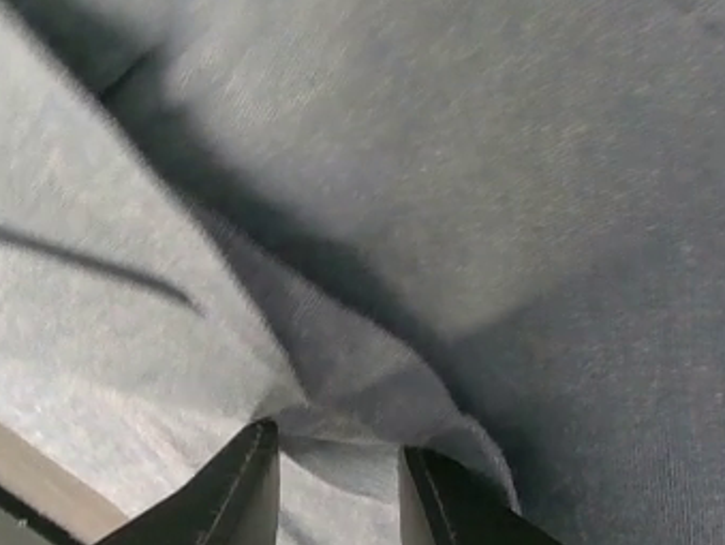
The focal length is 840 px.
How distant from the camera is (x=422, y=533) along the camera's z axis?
10.3 centimetres

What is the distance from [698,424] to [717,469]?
0.010 meters

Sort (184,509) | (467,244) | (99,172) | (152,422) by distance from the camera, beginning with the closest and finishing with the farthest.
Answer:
(184,509), (467,244), (99,172), (152,422)

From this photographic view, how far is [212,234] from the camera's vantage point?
0.458ft

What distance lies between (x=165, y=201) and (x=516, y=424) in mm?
70

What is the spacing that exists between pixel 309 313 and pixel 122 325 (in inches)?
1.78

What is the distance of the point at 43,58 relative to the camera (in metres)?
0.133

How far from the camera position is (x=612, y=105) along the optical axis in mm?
100

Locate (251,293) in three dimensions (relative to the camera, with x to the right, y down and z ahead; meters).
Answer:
(-0.019, 0.004, 0.143)

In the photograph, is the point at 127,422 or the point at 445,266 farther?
the point at 127,422

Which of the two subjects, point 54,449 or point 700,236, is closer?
point 700,236

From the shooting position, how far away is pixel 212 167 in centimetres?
13.2

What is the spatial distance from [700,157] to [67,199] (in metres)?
0.107

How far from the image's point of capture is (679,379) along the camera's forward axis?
0.123m

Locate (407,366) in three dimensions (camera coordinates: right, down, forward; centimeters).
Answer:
(0.7, 1.6, 13.8)

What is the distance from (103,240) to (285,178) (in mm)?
47

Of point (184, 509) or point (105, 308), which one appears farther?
point (105, 308)

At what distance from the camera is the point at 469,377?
138 millimetres

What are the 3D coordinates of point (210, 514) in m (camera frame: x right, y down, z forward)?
(-0.018, 0.028, 0.095)

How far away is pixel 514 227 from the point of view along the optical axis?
4.62 inches

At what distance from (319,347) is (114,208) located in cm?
4.4

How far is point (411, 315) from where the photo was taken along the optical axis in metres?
0.135

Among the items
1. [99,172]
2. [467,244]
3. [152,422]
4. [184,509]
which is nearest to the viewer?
[184,509]
